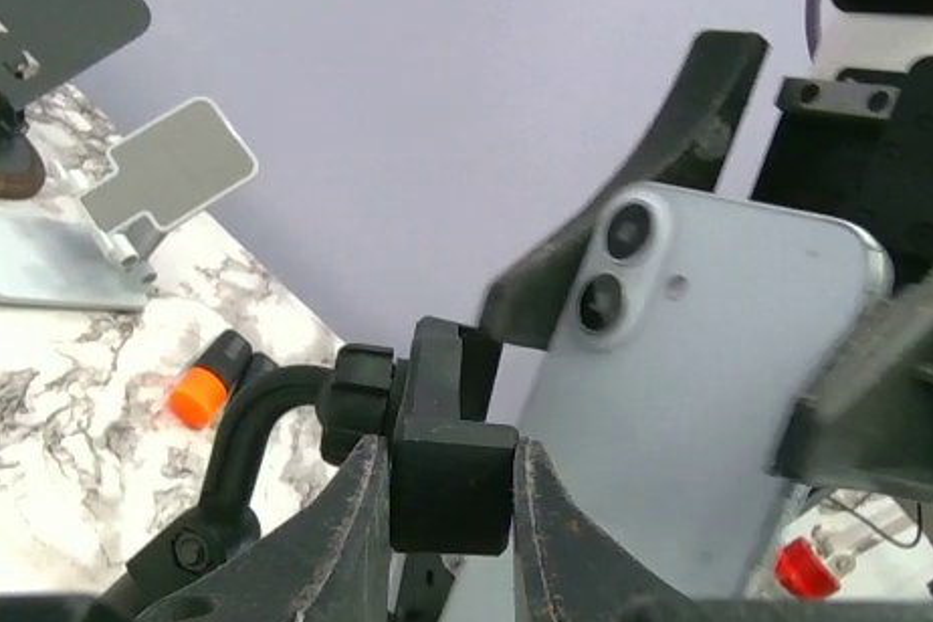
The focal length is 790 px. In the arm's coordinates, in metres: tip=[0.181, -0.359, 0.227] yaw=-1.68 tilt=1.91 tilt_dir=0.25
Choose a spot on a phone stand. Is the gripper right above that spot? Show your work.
Phone stand: pixel (35, 29)
Going straight down, the gripper lands at: (453, 457)
Gap right in the image ≈ -0.229 m
Gap up in the image ≈ 0.342 m
Image right, in the arm's axes = (cos(yaw), sin(yaw)) = (cos(-1.68), sin(-1.68)) = (-0.109, -0.994)
Image up, in the arm's axes = (-sin(yaw), cos(yaw)) = (0.994, -0.109)
Move = gap right · image right + gap up · image up = -0.229 · (-0.109, -0.994) + 0.342 · (0.994, -0.109) = (0.365, 0.190) m
New position = tip + move = (0.181, -0.359) + (0.365, 0.190) = (0.546, -0.169) m
Length of the move = √(0.365² + 0.190²) = 0.411 m
Lined up (within 0.02 m)? 0.411 ≥ 0.02, so no
